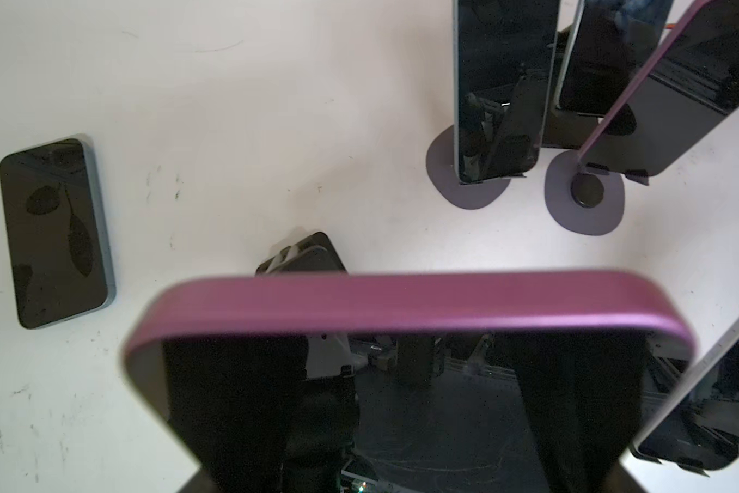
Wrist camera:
Q: Roughly how far is the flat phone seen at 56,231 from the taller dark phone seen at 625,5 in the actual scene, in centimeters? Round it.
A: 50 centimetres
Q: real length of the flat phone seen at 56,231, in centimeters? Round it.
A: 15 centimetres
Q: The flat phone seen at 56,231 — how wide is it in reality, in centimeters? Round it.
A: 8 centimetres
Q: Tell me how far into the scene the flat phone seen at 56,231 sits, measured from the camera. Report lengths in centimeters. Round it.
A: 31 centimetres
